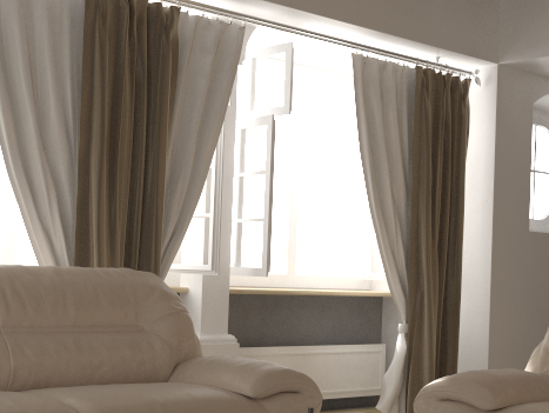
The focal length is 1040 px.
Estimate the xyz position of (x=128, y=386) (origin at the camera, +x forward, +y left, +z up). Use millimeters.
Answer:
(3651, 516, -636)

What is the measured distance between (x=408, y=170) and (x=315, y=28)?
42.5 inches

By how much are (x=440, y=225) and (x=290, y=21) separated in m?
1.67

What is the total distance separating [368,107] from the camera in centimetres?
626

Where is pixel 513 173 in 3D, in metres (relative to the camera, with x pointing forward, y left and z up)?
(6.91, -1.56, 0.21)

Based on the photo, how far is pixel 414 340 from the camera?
250 inches

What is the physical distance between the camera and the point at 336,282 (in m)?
7.21

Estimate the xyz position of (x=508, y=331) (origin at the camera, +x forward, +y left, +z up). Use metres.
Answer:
(6.84, -1.53, -0.82)

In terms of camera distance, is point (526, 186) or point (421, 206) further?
point (526, 186)

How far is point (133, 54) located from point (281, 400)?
6.55ft

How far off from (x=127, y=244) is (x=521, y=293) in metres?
3.08

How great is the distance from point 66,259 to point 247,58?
6.73ft

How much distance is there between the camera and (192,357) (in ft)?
13.8

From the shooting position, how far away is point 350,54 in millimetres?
6668

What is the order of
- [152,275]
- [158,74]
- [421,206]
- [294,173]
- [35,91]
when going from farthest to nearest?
[294,173]
[421,206]
[158,74]
[35,91]
[152,275]

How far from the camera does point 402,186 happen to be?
639cm

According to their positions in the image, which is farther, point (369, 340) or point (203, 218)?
point (369, 340)

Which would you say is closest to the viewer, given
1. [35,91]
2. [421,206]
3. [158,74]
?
[35,91]

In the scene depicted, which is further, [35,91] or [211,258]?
[211,258]

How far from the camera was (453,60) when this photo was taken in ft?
22.2

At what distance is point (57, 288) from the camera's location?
3.91 meters

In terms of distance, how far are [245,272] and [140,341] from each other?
6.69ft

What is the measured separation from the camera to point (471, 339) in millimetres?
6796
